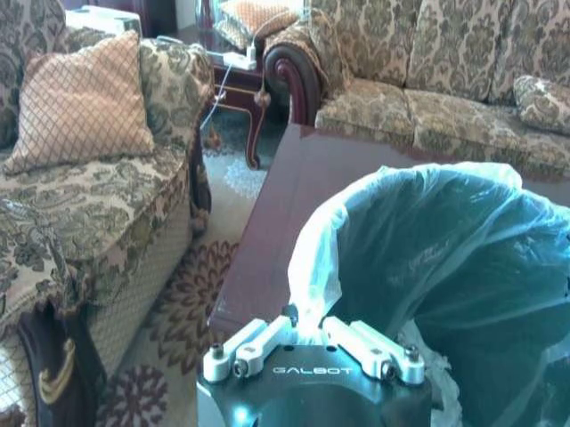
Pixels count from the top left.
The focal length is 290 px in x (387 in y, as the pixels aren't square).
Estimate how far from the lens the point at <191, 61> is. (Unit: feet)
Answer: 4.0 ft
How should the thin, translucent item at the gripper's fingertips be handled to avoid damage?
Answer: Grip it by the rim and pull slowly, since thin plastic can tear easily.
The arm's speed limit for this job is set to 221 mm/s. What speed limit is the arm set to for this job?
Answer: The arm's speed limit is set to 221 mm/s.
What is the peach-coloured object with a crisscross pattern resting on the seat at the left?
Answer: It is a cushion.
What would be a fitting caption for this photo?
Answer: A robot gripper holds the edge of a plastic bag in a living room with patterned sofas.
